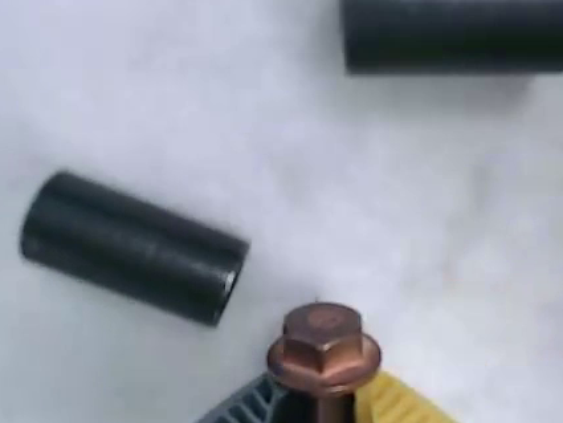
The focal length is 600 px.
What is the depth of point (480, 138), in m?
0.10
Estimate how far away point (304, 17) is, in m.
0.10
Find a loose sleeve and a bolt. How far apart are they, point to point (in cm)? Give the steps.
Loose sleeve: pixel (133, 245), depth: about 10.0 cm
Bolt: pixel (323, 350), depth: about 10.4 cm
Offset in the image plane: about 3.6 cm
Depth offset = 10.4 - 10.0 = 0.4 cm
Distance = sqrt(offset in the image plane^2 + depth offset^2) = sqrt(3.6^2 + 0.4^2) = 3.6 cm
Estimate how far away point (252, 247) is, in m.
0.12
